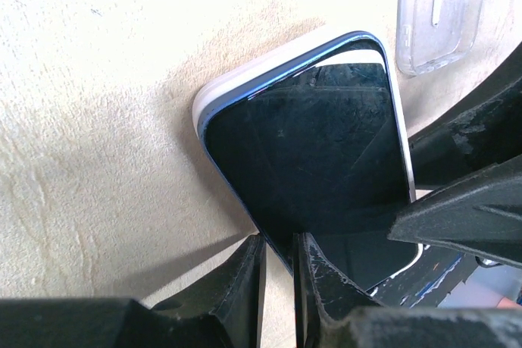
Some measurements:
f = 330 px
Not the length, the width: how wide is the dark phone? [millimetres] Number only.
70
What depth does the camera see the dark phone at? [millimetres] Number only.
121
